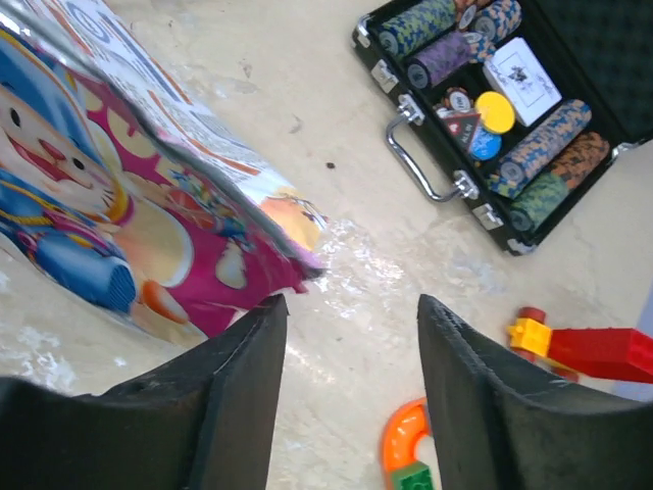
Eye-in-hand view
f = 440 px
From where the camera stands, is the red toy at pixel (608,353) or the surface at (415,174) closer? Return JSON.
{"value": "red toy at pixel (608,353)"}
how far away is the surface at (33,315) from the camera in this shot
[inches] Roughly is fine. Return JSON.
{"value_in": 14}
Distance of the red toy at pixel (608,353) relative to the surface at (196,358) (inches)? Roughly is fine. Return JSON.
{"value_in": 16}
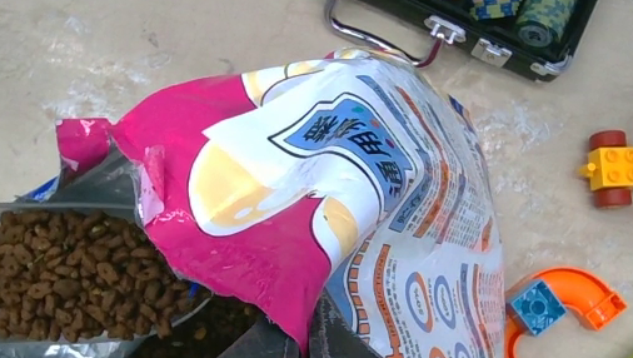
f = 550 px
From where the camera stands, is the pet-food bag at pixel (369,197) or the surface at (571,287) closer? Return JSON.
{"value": "pet-food bag at pixel (369,197)"}
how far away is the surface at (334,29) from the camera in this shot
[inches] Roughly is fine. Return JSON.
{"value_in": 19}
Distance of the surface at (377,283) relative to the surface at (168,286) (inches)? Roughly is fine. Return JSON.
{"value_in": 4}
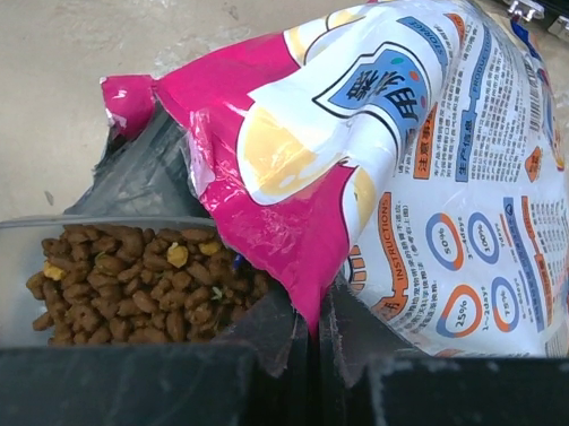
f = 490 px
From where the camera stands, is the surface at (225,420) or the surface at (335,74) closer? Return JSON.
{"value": "surface at (225,420)"}
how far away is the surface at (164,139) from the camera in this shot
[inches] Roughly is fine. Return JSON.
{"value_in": 6}
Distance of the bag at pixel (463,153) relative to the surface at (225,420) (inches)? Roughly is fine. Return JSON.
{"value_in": 6}
